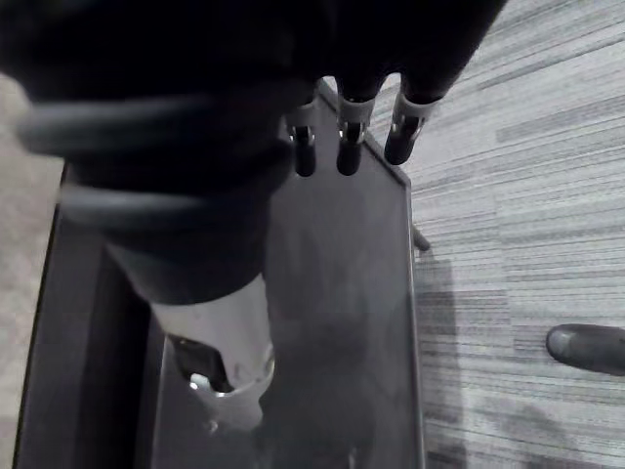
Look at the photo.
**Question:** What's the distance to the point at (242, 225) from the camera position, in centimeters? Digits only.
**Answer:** 6.1

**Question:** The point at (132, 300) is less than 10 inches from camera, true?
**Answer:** Yes

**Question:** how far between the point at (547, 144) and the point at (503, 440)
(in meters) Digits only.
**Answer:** 0.565

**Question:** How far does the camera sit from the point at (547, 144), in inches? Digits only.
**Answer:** 23.0

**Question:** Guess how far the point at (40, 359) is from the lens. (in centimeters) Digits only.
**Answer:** 9.1

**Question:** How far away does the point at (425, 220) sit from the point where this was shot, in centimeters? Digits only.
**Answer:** 69.8

